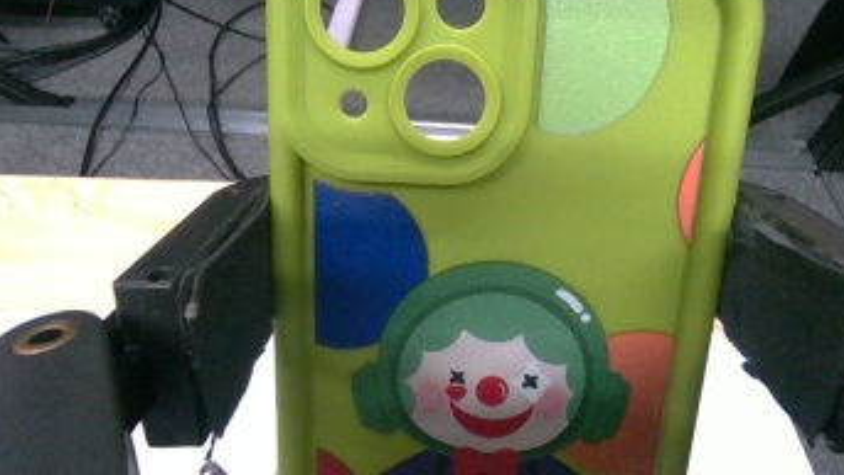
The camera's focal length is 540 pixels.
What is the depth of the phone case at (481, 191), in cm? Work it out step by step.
Real span: about 7.0 cm
Endpoints: (274, 191), (734, 191)
Span in pixels = 734 - 274 = 460 px
Distance from the camera = focal length * real span / span in pixels = 540 * 7.0 / 460 = 8.2 cm
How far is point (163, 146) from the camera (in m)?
1.188
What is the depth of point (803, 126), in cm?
123.6
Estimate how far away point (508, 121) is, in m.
0.079
